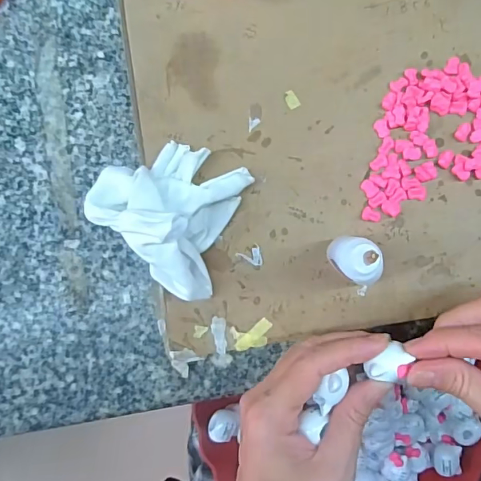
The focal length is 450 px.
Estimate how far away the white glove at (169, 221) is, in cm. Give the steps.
Opposite edges: (98, 176), (219, 236)
True size ~ 8.3 cm
Size in pixels = sqrt((219 - 98)**2 + (236 - 176)**2) = 135 px
Distance = focal length * true size / size in pixels = 450 * 8.3 / 135 = 27.7 cm
